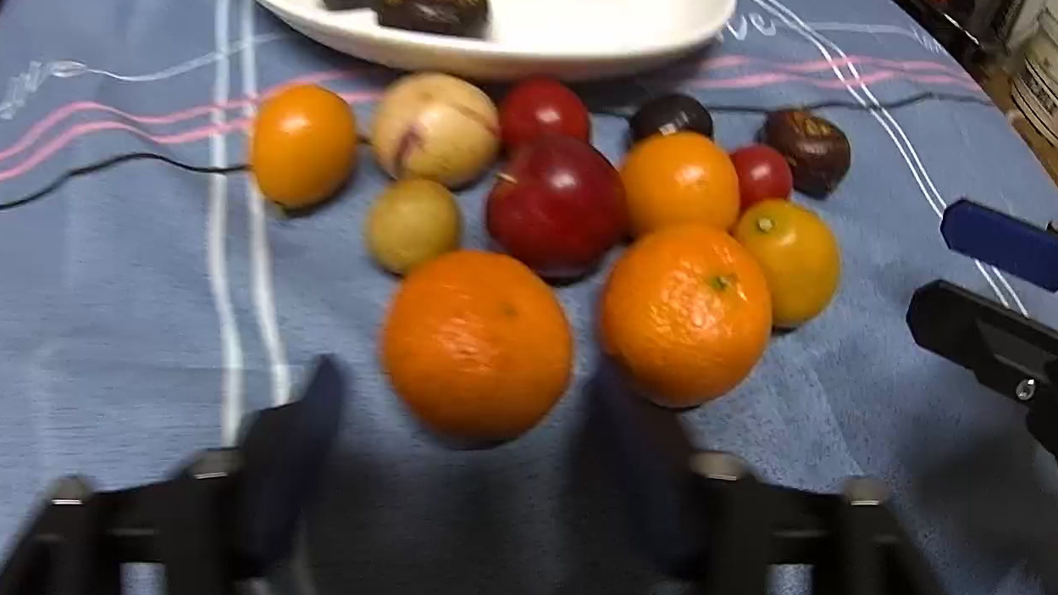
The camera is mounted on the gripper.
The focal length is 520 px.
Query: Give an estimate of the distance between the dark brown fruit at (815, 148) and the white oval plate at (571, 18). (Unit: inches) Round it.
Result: 5 in.
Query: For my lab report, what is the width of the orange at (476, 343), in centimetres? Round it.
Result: 4 cm.
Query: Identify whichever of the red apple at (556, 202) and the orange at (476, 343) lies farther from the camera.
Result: The red apple.
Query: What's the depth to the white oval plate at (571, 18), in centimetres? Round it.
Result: 23 cm.
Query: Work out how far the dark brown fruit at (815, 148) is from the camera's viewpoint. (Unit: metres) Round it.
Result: 0.17 m.
